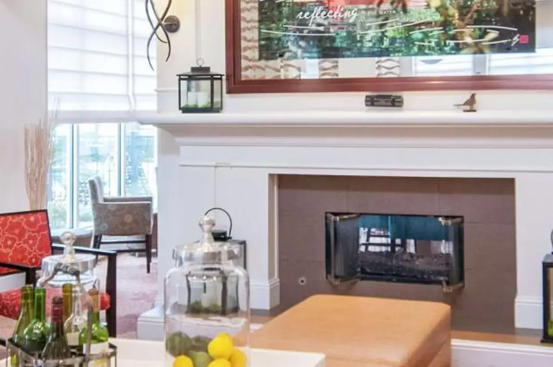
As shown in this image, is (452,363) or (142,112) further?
(142,112)

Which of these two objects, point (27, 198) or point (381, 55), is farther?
point (27, 198)

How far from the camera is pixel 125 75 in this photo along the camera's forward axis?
8169 mm

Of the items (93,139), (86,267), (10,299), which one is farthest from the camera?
(93,139)

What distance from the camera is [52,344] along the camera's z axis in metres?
1.78

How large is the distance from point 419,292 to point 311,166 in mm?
918

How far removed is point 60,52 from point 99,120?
2.59 feet

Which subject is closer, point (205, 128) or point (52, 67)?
point (205, 128)

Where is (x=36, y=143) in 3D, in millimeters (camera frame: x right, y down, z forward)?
(-1680, -283, 5894)

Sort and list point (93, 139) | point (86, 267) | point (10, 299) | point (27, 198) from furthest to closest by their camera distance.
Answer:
point (93, 139) → point (27, 198) → point (10, 299) → point (86, 267)

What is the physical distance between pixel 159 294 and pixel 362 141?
5.53ft

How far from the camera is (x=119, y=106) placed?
8.06 metres

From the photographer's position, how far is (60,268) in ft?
6.29

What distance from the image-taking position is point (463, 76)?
4.39 m

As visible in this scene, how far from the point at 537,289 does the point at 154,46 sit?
17.4 feet

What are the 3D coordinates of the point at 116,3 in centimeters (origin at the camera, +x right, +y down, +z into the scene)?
(-153, -172, 797)

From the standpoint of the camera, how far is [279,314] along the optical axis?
4.40 meters

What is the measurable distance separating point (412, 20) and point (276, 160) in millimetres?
1075

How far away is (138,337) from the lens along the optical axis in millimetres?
4813

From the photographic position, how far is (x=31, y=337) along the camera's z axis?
1.86 meters

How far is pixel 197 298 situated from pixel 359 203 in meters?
2.81

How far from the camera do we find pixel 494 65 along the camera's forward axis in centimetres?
434

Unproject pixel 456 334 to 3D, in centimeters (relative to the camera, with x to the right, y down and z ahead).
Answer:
(92, 77, 434)
